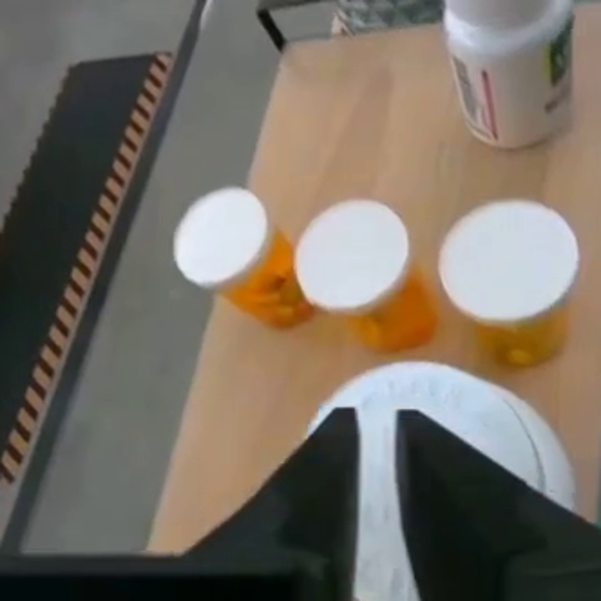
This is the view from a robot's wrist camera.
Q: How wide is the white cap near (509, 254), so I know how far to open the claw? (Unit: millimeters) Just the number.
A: 44
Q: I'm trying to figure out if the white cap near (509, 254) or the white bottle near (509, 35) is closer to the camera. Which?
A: white cap
